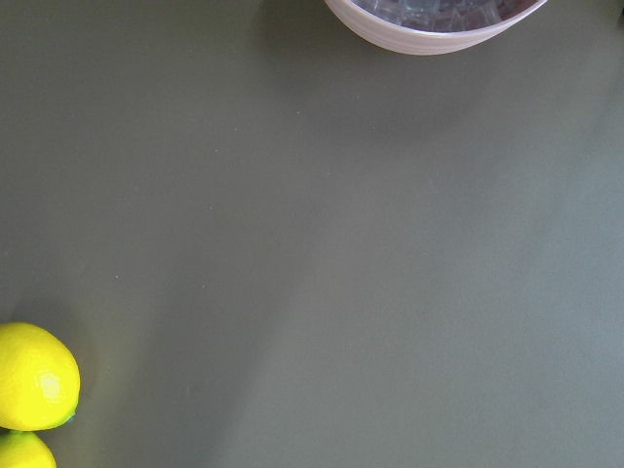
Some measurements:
estimated depth of the spot at pixel x=602, y=285 ... 374 mm
distance from the spot at pixel x=602, y=285 to the spot at pixel x=376, y=366 ... 199 mm
spatial distance the spot at pixel x=97, y=270 to the spot at pixel x=504, y=427 ... 357 mm
camera depth of the spot at pixel x=414, y=237 ... 376 mm
the spot at pixel x=376, y=366 z-depth ... 369 mm
depth of the spot at pixel x=97, y=270 ... 373 mm
Euclidean the spot at pixel x=414, y=237–the spot at pixel x=155, y=208 ... 218 mm
the spot at pixel x=200, y=44 range from camera ... 386 mm
